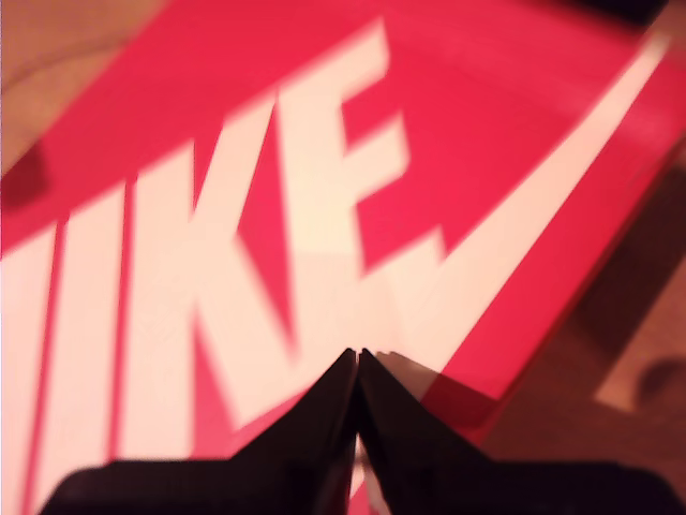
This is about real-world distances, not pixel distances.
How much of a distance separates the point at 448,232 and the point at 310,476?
0.332 ft

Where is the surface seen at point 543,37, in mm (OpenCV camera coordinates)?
(66, -75, 166)

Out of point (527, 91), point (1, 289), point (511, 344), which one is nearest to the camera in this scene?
point (511, 344)

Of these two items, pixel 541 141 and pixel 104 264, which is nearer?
pixel 541 141

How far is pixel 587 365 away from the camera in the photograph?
229 millimetres

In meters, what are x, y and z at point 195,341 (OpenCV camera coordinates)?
(-0.051, 0.028, 0.162)

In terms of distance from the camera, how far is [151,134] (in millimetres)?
198

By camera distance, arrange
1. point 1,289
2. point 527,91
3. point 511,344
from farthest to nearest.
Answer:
point 1,289 → point 527,91 → point 511,344

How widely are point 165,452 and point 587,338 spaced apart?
19.0 centimetres

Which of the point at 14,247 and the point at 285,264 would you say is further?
the point at 14,247

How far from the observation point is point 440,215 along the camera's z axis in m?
0.157

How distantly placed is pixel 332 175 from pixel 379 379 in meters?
0.085

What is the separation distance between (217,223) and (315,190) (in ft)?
0.125

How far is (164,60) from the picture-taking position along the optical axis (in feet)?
0.692

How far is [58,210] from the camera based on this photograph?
19.6cm

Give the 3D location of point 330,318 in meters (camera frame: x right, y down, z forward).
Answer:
(-0.006, 0.019, 0.153)

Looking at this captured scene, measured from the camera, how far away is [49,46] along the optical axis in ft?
1.376

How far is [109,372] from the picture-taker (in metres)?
0.166

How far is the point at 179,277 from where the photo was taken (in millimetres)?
172

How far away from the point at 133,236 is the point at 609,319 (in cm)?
21.4

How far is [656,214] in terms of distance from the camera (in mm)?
246

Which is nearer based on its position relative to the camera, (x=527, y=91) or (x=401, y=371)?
(x=401, y=371)

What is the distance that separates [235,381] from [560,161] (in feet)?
0.403
